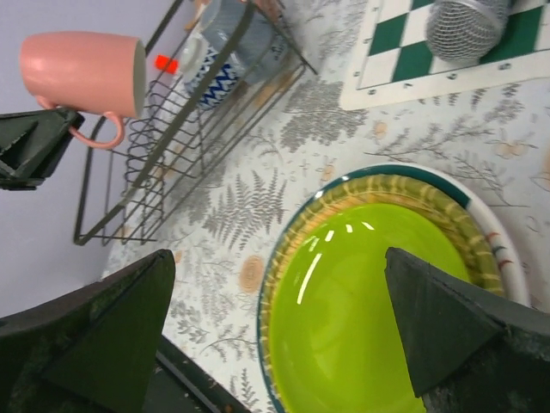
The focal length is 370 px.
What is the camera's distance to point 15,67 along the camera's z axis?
70.5 centimetres

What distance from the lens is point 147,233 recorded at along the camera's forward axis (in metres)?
0.63

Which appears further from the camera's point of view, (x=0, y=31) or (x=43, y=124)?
(x=0, y=31)

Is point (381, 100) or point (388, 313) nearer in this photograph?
point (388, 313)

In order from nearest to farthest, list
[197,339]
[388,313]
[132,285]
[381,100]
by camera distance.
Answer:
1. [132,285]
2. [388,313]
3. [381,100]
4. [197,339]

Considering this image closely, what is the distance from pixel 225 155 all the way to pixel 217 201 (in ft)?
0.22

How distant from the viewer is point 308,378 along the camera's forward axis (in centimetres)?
25.8

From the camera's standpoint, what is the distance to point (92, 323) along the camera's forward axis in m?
0.09

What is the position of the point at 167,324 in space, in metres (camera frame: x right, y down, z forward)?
(-0.141, 0.155, 0.488)

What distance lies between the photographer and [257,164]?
1.466 feet

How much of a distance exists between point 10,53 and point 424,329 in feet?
2.83

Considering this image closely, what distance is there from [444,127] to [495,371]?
0.24 meters

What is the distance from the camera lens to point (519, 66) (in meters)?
0.25

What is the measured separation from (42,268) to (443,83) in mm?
799

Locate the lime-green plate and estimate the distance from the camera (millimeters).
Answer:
(360, 301), 251 millimeters

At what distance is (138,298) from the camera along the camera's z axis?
0.11 meters

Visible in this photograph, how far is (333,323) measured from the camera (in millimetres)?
262

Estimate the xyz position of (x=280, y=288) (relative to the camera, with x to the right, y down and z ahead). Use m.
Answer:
(0.005, 0.065, 0.293)
